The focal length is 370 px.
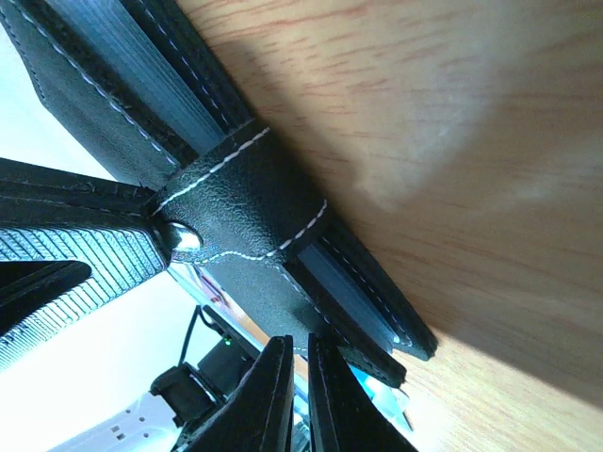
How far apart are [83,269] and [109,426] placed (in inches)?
16.04

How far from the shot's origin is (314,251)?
0.07 meters

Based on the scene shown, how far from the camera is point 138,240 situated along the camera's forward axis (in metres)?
0.07

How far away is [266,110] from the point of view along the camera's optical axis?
0.211 feet

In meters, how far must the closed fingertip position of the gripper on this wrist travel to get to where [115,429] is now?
0.40

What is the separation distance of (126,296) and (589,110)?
0.79 meters

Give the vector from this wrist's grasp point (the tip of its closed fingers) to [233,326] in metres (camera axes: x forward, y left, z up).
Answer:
(0.407, 0.090, -0.106)

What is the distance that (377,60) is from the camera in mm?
41

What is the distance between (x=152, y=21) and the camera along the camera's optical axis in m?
0.06

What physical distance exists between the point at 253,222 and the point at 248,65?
0.085 ft

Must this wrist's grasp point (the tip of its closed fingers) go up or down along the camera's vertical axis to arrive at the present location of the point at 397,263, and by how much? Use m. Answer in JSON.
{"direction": "up", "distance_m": 0.026}

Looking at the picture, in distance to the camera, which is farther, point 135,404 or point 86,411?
point 86,411

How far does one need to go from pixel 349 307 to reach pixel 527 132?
5.2 centimetres

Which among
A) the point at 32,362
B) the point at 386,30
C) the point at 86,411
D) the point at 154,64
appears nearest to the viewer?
the point at 386,30

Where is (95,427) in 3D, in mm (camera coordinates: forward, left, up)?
(387, 215, -216)

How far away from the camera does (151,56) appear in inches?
2.53

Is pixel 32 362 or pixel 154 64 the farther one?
pixel 32 362

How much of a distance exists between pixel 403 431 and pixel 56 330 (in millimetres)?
156

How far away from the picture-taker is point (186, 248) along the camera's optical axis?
0.08 metres

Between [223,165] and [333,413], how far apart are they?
4.5cm

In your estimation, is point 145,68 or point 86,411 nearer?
point 145,68

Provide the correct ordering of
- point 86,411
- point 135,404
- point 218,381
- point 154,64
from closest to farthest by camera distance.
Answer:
point 154,64, point 135,404, point 218,381, point 86,411

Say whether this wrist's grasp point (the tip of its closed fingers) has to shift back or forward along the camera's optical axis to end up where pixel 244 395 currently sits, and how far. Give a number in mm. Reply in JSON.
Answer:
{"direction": "back", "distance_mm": 32}

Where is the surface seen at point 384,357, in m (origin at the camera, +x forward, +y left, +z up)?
(0.078, -0.018, -0.028)

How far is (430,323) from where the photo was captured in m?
0.08

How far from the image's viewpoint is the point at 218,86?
6.4cm

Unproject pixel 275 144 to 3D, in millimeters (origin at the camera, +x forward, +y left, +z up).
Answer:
(65, 4, 14)
